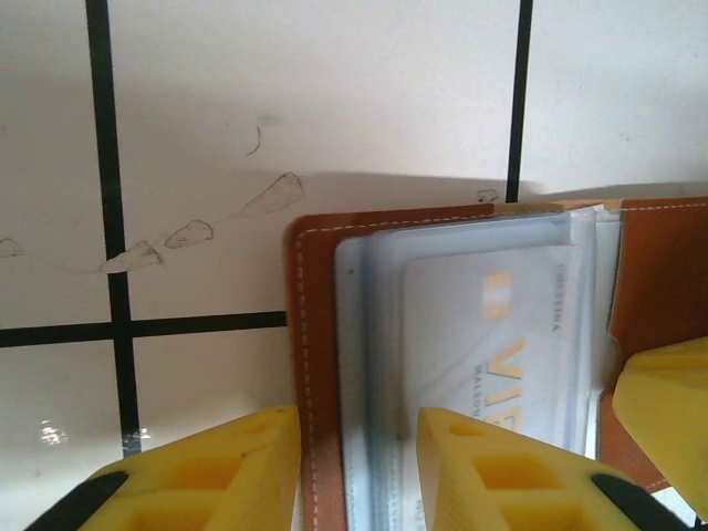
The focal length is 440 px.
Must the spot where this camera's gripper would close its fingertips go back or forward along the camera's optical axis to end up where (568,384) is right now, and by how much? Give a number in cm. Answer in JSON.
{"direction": "forward", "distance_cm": 2.9}

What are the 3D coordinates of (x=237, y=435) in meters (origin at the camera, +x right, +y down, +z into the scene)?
(-0.020, 0.029, 0.076)

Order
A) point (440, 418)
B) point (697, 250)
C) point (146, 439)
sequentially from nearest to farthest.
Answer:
1. point (440, 418)
2. point (146, 439)
3. point (697, 250)

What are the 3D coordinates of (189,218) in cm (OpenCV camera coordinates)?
(-3.6, -1.1, 9.7)

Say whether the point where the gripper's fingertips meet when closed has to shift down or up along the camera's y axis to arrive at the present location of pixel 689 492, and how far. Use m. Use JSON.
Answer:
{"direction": "down", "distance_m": 0.021}

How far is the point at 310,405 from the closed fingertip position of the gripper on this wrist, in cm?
1.2

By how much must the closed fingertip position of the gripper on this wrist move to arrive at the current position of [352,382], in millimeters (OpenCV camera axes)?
(-1, -8, 6)

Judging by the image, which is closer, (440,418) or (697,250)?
(440,418)

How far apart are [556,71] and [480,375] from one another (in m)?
0.085

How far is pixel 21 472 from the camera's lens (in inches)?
3.78

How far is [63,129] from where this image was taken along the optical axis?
3.43 inches

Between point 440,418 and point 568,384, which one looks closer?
point 440,418

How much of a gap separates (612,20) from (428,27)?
0.187 ft

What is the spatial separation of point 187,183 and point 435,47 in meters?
0.068

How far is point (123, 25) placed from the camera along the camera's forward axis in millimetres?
87

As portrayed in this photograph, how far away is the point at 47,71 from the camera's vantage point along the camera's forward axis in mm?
85

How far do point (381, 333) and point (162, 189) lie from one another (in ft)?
0.188

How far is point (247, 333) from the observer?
0.106 m

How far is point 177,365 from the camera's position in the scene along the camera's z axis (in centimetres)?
10.2

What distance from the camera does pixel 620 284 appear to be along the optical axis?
0.130 meters

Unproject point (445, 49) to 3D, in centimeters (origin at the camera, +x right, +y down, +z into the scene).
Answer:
(2.3, -5.4, 10.8)

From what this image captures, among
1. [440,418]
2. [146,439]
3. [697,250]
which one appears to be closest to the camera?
[440,418]

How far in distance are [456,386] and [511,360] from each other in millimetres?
17

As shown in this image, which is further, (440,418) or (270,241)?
(270,241)

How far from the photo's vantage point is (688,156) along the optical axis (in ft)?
0.454

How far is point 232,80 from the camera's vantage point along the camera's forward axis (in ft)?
0.312
